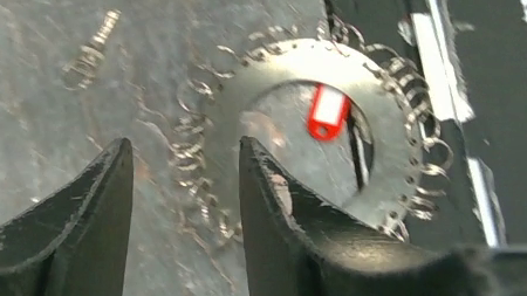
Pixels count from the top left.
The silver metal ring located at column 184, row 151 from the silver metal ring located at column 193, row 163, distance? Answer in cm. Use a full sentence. Going straight from the silver metal ring located at column 184, row 151 to the silver metal ring located at column 193, row 163 covers 1.0 cm.
